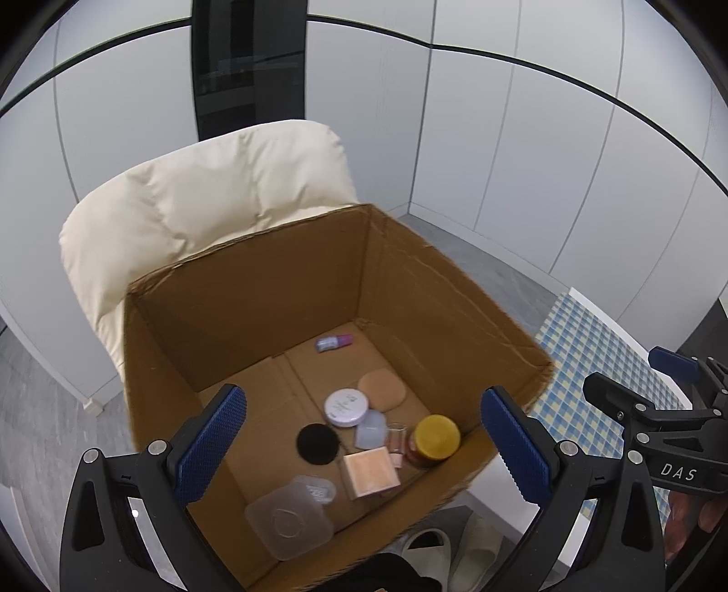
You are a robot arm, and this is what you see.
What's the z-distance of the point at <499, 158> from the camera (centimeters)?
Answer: About 106.0 centimeters from the camera.
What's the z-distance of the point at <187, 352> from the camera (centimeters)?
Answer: About 28.9 centimeters from the camera.
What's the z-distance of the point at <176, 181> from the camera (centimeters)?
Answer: About 31.8 centimeters from the camera.
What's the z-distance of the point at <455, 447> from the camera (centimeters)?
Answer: About 27.8 centimeters from the camera.
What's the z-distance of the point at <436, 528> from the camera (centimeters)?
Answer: About 54.9 centimeters from the camera.
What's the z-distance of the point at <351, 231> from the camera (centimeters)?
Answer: About 33.4 centimeters from the camera.
